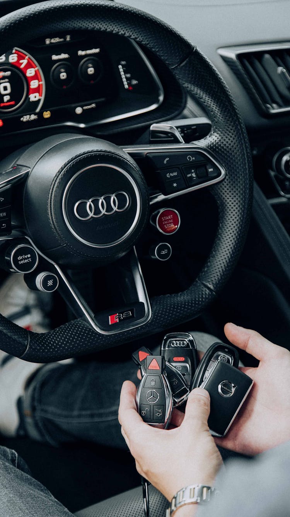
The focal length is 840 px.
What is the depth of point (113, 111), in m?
1.006
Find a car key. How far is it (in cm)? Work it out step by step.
Location: (225, 395)
Edges: (219, 436), (229, 364)
Span in pixels = sqrt((229 - 219)**2 + (436 - 364)**2) = 73 px
Real span ~ 7.5 cm
Depth = focal length * real span / span in pixels = 840 * 7.5 / 73 = 86.3 cm
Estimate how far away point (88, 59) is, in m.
0.993
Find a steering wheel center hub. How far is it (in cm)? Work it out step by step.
Location: (83, 200)
Edges: (48, 137), (116, 258)
Span in pixels = sqrt((116 - 48)**2 + (258 - 137)**2) = 139 px
Real span ~ 14.0 cm
Depth = focal length * real span / span in pixels = 840 * 14.0 / 139 = 84.6 cm
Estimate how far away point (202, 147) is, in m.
0.927
